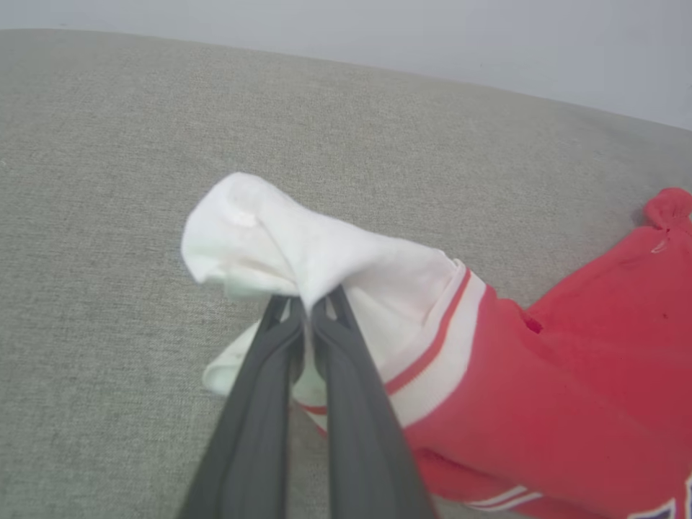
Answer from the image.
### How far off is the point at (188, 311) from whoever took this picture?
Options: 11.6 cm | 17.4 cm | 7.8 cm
17.4 cm

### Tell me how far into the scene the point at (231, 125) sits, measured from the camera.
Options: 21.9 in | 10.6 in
10.6 in

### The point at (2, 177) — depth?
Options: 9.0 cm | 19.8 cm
19.8 cm

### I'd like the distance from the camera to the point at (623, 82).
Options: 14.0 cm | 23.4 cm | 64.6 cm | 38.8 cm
64.6 cm

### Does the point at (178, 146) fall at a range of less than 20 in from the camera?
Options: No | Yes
Yes

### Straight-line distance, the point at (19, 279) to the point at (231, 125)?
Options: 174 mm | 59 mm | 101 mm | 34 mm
174 mm

